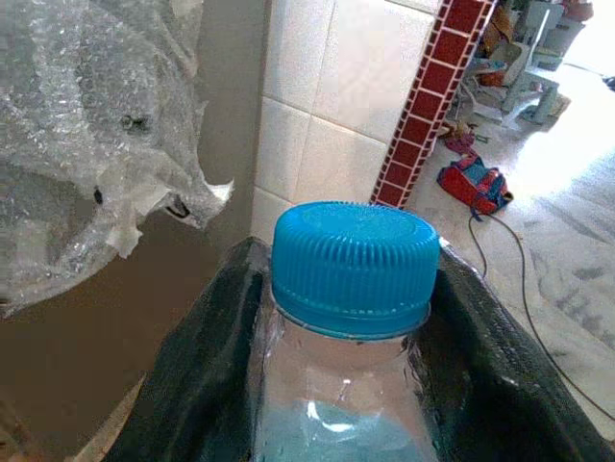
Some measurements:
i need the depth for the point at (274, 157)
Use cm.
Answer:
Close to 86.3 centimetres.
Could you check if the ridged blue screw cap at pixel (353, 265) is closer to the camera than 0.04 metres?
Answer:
no
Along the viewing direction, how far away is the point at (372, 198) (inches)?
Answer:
The depth is 31.9 inches.
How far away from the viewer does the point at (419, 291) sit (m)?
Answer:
Depth: 0.065 metres.
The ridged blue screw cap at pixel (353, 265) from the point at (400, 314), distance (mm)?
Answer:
13 millimetres or so.
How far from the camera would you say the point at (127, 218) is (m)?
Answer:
0.379 metres or so.
